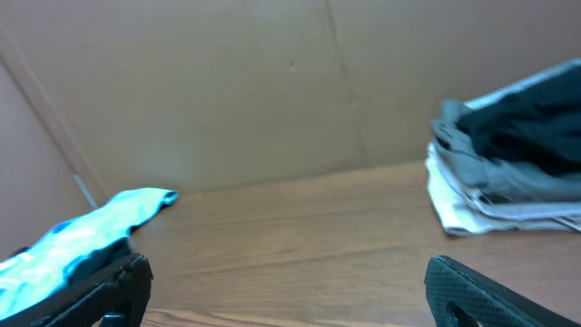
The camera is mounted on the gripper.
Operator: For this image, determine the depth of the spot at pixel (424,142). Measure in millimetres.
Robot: Approx. 605 millimetres
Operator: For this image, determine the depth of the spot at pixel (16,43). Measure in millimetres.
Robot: Approx. 777 millimetres
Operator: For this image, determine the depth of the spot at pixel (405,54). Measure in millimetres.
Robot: Approx. 547 millimetres
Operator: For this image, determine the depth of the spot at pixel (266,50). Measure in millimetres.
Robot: Approx. 609 millimetres
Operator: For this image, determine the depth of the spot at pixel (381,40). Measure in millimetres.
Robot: Approx. 547 millimetres
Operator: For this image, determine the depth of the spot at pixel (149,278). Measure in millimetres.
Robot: Approx. 97 millimetres
